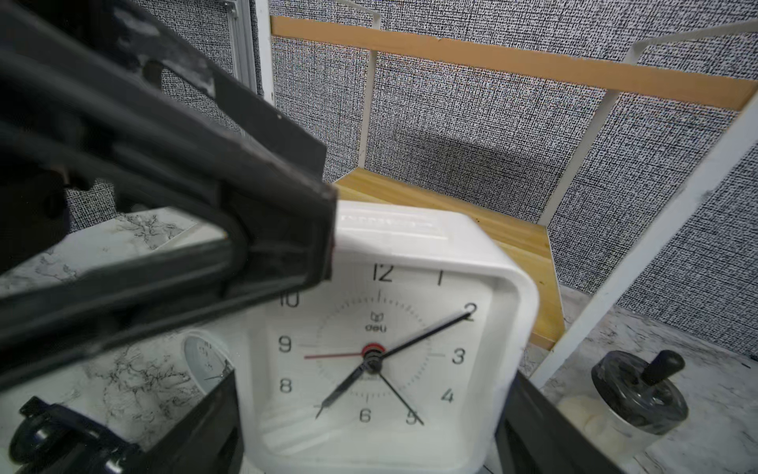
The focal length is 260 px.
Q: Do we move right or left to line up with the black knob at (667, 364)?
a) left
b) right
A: b
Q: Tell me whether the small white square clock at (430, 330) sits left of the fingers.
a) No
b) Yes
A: a
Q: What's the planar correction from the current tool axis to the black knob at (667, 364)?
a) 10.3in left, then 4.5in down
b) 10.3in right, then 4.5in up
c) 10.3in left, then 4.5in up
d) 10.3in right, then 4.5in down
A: d
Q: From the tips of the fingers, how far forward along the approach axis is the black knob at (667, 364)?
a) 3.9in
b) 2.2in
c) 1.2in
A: a
